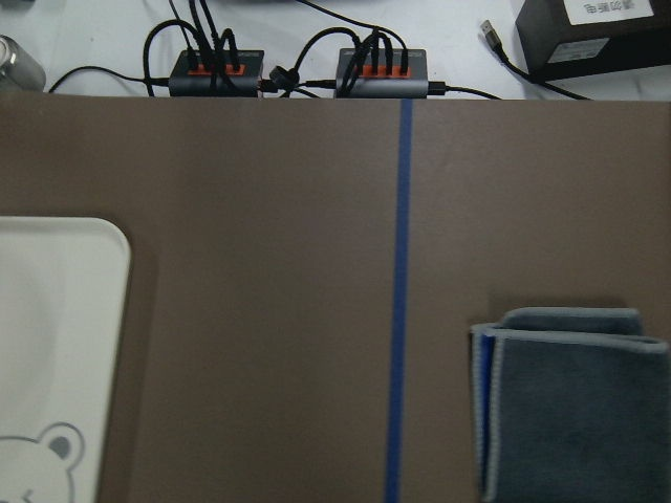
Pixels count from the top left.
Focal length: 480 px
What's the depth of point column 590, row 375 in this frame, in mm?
338
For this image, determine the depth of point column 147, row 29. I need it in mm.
555
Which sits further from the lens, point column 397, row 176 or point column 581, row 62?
point column 581, row 62
